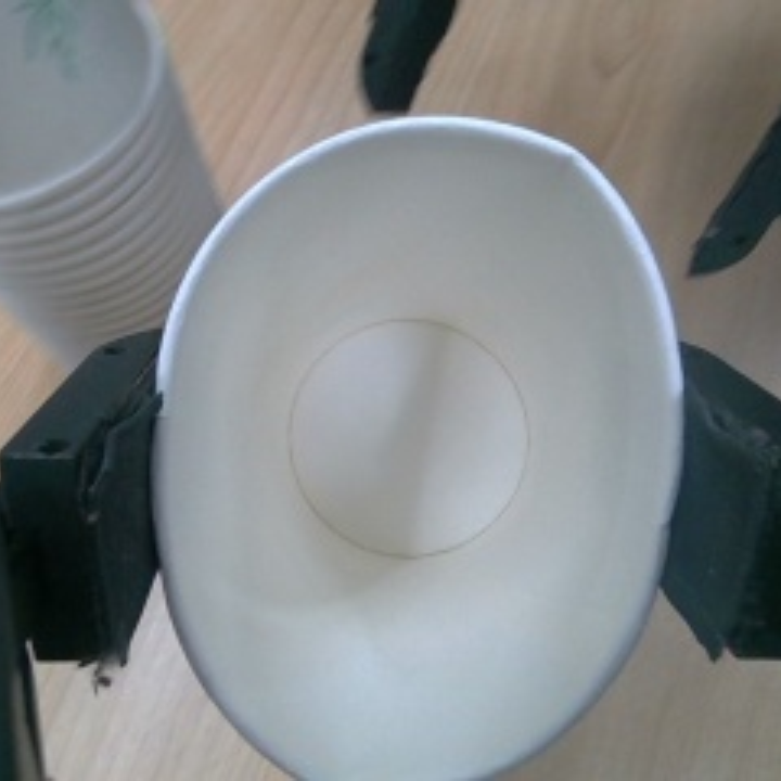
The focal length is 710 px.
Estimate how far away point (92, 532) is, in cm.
7.3
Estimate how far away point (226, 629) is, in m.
0.09
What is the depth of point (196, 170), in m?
0.18
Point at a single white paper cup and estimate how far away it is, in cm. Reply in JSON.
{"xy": [418, 447], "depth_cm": 12.0}
